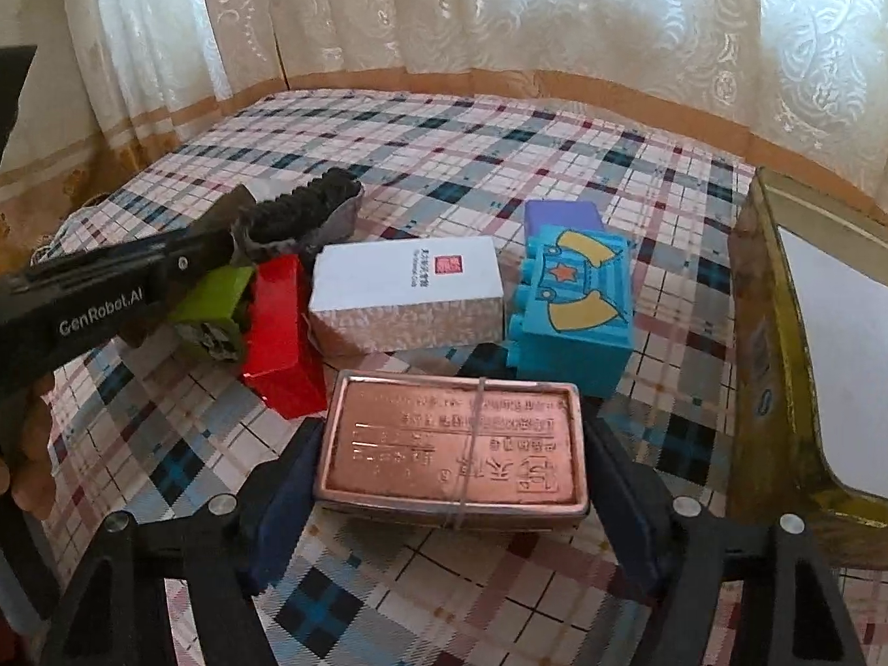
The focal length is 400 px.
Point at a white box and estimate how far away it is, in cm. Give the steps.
Position in the image: (408, 291)
Edges: (309, 306), (501, 283)
Size in pixels = √((501 − 309)² + (306 − 283)²) = 193 px
Actual size ≈ 7.5 cm
Depth = focal length × actual size / size in pixels = 400 × 7.5 / 193 = 15.5 cm
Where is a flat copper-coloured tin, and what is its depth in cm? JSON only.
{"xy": [449, 444], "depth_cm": 10.3}
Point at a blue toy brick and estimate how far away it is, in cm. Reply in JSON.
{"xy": [571, 311], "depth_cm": 13.3}
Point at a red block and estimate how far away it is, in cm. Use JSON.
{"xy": [281, 337], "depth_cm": 13.5}
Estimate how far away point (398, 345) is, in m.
0.163
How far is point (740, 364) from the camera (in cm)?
14.1
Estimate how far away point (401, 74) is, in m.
0.402
